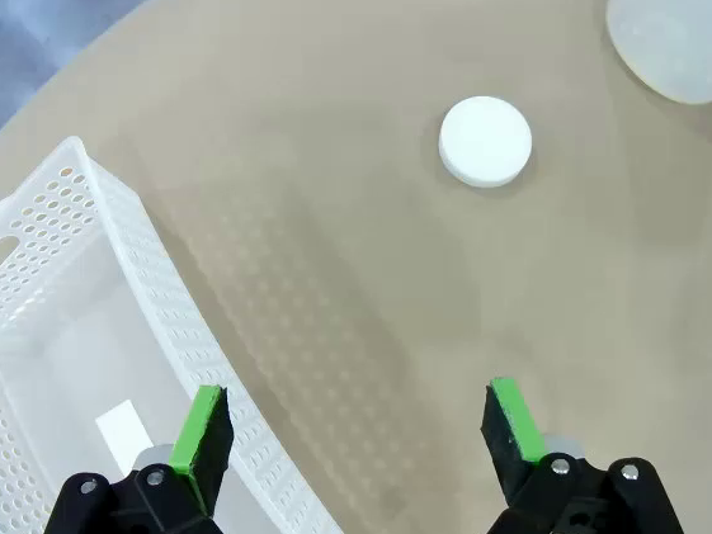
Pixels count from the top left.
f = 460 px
> Please report the distance between the lens and the surface at (443, 166). Round it.
26 cm.
> Taking depth into account, what's the distance between the surface at (81, 10) and the surface at (443, 166)? Round it.
186 cm.
> i need the depth for the surface at (81, 10)
Round it.
138 cm.
> How much distance separates the camera from the surface at (83, 3)? Round it.
139 cm.
> What is the distance between the camera and the surface at (673, 117)? Round it.
25 cm.
> From the camera, how far is the surface at (191, 357)? Round it.
22 cm.
> quick q: the surface at (487, 253) under 10 cm from the cam? Reply YES or NO.
NO.
> how far the surface at (191, 357) from the surface at (83, 3)
Round it.
190 cm.
